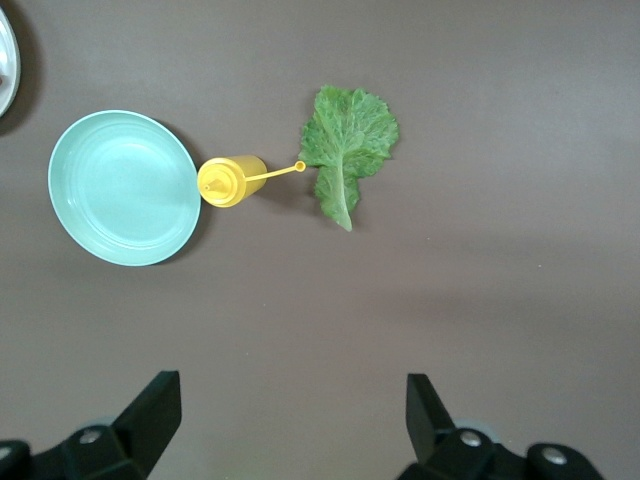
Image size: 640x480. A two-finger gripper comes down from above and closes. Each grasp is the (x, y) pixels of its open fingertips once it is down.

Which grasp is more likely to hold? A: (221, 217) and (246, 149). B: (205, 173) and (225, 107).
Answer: A

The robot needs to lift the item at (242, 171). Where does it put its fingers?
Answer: [[220, 213], [244, 152]]

